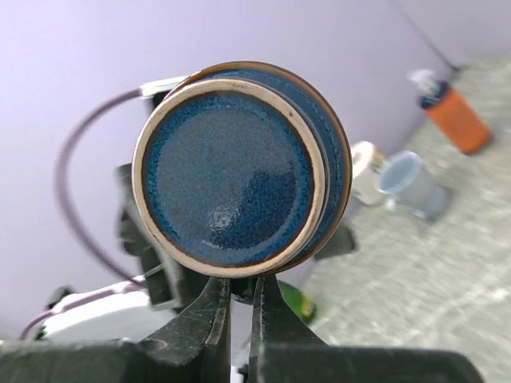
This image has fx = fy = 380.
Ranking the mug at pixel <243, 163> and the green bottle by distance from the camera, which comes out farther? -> My answer is the green bottle.
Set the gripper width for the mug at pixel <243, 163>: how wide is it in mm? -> roughly 61 millimeters
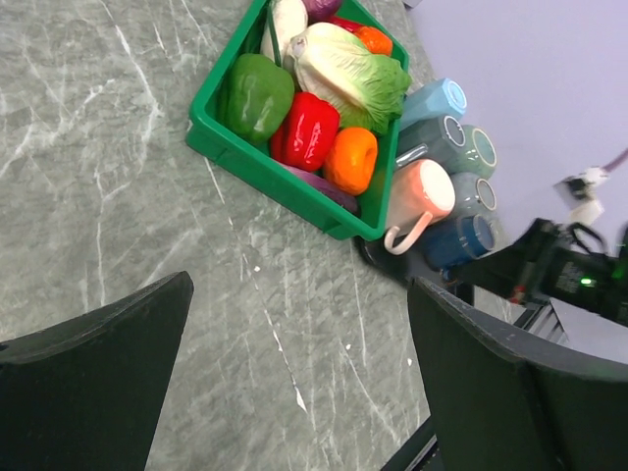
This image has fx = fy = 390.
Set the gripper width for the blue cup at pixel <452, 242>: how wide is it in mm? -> roughly 60 millimeters
